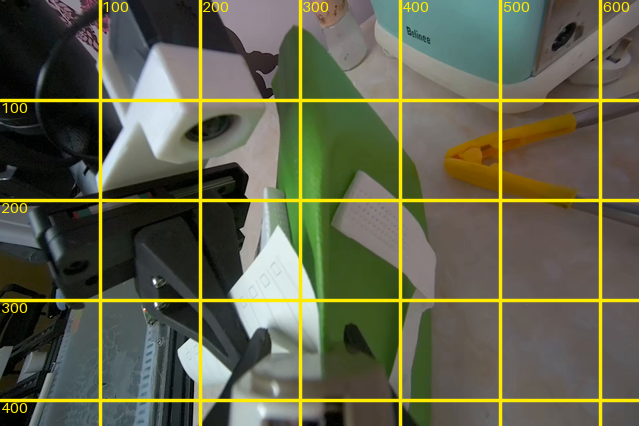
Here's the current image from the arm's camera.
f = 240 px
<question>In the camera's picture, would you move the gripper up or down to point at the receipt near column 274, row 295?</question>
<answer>Up</answer>
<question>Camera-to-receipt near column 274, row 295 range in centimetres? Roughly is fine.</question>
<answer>Approx. 9 cm</answer>
